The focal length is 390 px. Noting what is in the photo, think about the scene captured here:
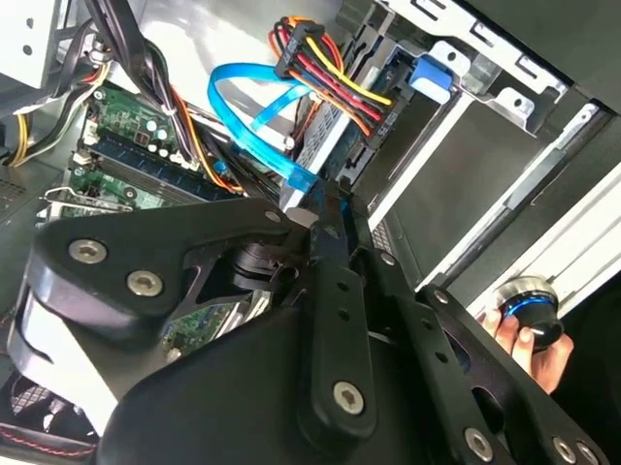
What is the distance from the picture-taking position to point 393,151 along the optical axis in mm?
176

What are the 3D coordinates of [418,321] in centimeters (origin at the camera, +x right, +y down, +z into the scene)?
(2.7, 2.2, 9.3)

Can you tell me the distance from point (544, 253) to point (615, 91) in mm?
304

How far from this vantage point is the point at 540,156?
0.532 ft

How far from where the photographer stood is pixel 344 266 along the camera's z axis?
0.107 meters

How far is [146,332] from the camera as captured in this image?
0.066 m

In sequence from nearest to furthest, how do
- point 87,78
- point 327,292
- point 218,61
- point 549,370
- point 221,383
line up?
point 221,383
point 327,292
point 87,78
point 218,61
point 549,370

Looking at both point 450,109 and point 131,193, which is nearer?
point 450,109

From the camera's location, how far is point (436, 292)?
0.121 metres

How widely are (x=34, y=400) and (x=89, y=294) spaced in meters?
0.341

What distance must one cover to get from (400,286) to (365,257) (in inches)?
0.65

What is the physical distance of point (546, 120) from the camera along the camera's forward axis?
153mm

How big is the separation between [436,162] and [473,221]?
11.1 cm

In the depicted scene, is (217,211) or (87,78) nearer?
(217,211)

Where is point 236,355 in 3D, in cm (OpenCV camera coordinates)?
(-1.3, 2.2, 6.9)

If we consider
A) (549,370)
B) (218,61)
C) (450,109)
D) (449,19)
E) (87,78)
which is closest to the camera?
(449,19)

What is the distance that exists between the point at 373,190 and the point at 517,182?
64 millimetres

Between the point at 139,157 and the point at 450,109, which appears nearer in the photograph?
the point at 450,109

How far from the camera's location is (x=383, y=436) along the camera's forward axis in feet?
0.221

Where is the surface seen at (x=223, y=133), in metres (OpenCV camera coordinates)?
(-0.059, -0.068, 0.268)

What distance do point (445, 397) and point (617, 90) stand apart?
0.140 meters

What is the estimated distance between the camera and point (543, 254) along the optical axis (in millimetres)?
404

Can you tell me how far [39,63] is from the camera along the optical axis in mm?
144
